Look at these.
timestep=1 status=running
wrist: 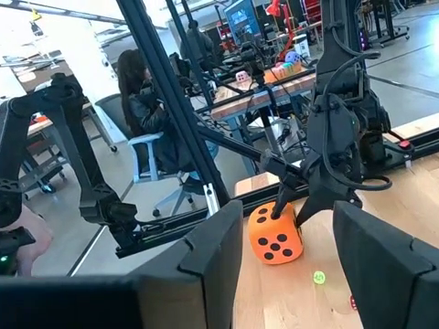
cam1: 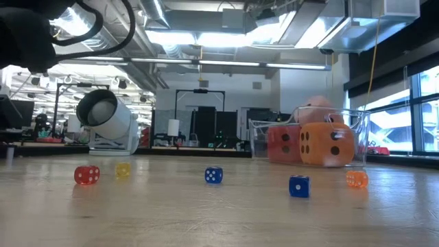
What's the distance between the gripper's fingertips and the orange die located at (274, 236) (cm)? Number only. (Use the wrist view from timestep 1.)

39.9

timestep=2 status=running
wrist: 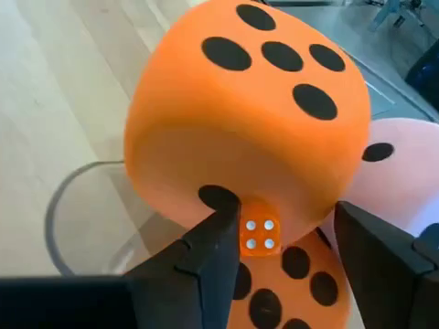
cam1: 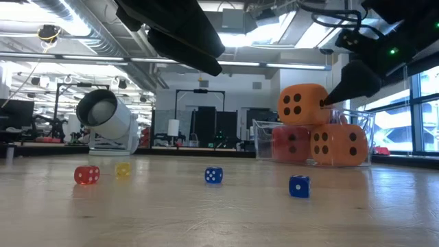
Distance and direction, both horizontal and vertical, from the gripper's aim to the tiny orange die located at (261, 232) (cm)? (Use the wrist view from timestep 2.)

1.1 left and 0.3 down

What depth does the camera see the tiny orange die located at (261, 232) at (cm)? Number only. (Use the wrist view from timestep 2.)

10.3

